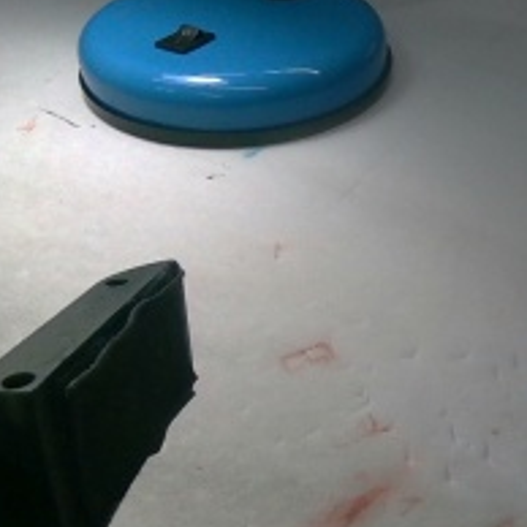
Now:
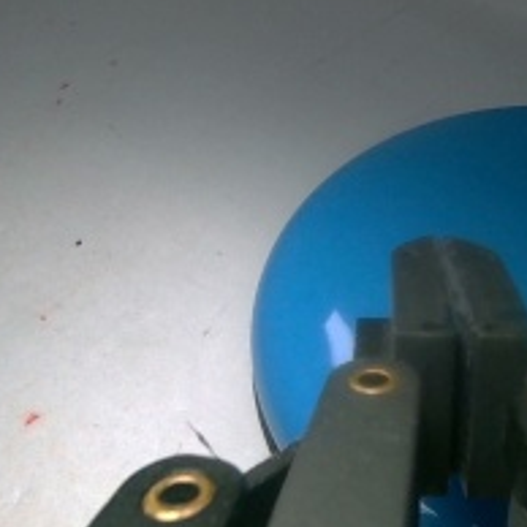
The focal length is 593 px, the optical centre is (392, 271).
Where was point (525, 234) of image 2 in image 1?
[226, 8]
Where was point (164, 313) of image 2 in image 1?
[17, 76]
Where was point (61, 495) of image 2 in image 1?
out of view
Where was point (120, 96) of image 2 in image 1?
out of view
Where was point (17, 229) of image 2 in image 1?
out of view
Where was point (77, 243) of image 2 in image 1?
out of view
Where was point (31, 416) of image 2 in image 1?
out of view
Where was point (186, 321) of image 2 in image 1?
[32, 78]
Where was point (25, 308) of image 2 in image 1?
out of view
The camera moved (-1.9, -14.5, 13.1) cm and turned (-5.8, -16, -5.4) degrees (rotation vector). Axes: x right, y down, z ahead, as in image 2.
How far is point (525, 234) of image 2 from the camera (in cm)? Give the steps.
In image 1: (226, 8)
Lens distortion: small
Corrected for the turn = (226, 8) rotated by (5.8, 16, 5.4) degrees = (420, -65)
Shift in y = -65 - 234 = -299 px
Pixels from centre = -65 - 271 = -336 px
Depth = (focal length · move down - pixels from centre · move ahead) / shift = (593 · (-14.5) - (-336) · 13.1) / (-299) = (-8598.5 - (-4401.6)) / (-299) = -4196.9 / (-299) = 14.0 cm
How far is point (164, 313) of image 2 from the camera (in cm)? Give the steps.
In image 1: (17, 76)
Lens distortion: small
Corrected for the turn = (17, 76) rotated by (5.8, 16, 5.4) degrees = (229, 10)
Shift in y = 10 - 313 = -303 px
Pixels from centre = 10 - 271 = -261 px
Depth = (focal length · move down - pixels from centre · move ahead) / shift = (593 · (-14.5) - (-261) · 13.1) / (-303) = (-8598.5 - (-3419.1)) / (-303) = -5179.4 / (-303) = 17.1 cm
